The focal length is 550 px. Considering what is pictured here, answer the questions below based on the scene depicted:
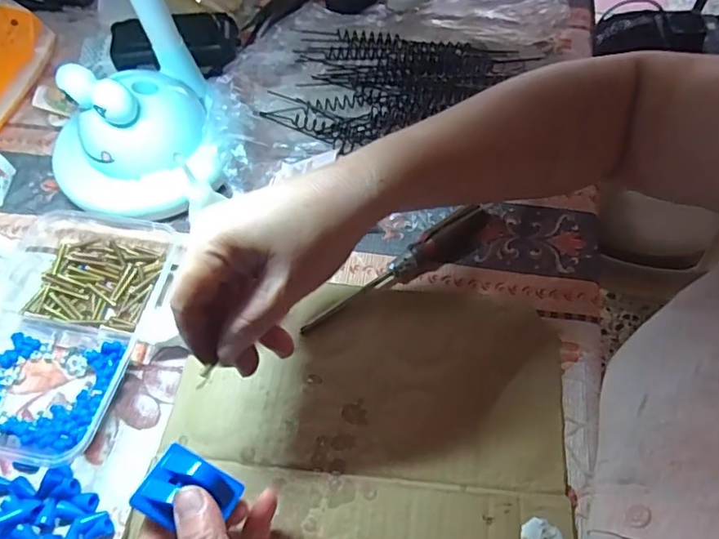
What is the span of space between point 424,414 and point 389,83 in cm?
29.4

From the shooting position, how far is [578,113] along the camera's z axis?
12.44 inches

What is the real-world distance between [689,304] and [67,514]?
37.8cm

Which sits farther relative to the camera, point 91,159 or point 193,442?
point 91,159

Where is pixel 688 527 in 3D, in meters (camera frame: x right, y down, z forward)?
(0.142, 0.111, 0.226)

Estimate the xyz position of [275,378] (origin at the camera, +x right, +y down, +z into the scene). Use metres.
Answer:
(-0.054, 0.071, 0.360)

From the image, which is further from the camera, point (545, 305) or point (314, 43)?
point (314, 43)

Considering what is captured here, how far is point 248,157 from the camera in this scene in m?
0.423

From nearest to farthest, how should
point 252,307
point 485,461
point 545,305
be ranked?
point 252,307 < point 485,461 < point 545,305

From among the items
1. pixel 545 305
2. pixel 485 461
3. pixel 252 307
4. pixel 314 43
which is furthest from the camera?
pixel 314 43

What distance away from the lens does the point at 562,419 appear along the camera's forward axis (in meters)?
0.334

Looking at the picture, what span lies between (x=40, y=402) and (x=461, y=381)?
27.4 centimetres

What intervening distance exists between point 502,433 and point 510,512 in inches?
1.79

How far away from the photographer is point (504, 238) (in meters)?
0.406

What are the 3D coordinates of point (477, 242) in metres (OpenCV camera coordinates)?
(0.089, -0.020, 0.406)

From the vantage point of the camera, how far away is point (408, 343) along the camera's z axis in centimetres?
36.5

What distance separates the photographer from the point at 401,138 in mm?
289

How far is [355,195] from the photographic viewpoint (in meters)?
0.268

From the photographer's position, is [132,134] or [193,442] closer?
[193,442]

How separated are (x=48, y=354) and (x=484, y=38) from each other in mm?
451

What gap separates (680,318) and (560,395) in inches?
3.47

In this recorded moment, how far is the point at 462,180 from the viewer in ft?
1.024

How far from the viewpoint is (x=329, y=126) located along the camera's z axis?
0.464 metres
